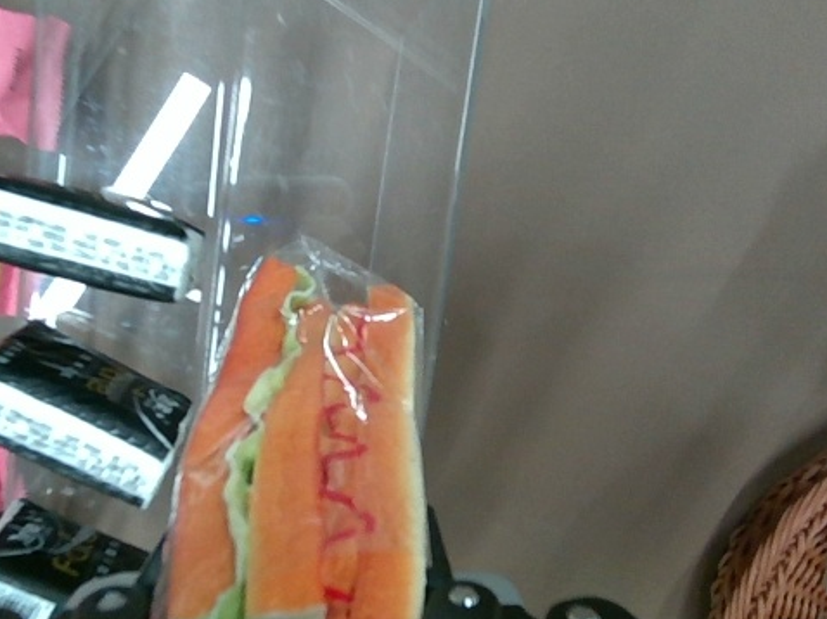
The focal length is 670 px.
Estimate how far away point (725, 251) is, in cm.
38.5
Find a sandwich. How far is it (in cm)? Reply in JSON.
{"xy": [293, 599], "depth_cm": 10.5}
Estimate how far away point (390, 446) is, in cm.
13.2
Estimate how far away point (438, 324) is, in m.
0.375
